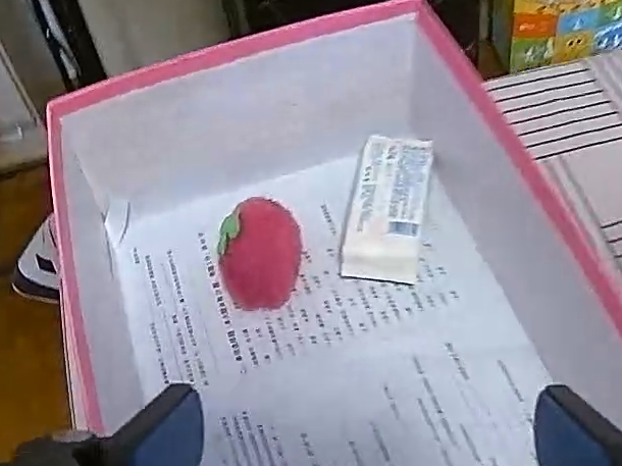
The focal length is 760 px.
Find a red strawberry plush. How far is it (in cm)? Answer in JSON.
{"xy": [260, 251], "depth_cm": 37.6}
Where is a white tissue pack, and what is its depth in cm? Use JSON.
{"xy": [393, 210], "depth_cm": 41.4}
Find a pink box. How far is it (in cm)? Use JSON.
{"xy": [572, 246], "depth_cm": 30.4}
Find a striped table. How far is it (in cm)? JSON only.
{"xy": [621, 124], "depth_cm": 47.8}
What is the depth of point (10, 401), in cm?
109.7
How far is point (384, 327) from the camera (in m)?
0.396
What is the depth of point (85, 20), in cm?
106.7
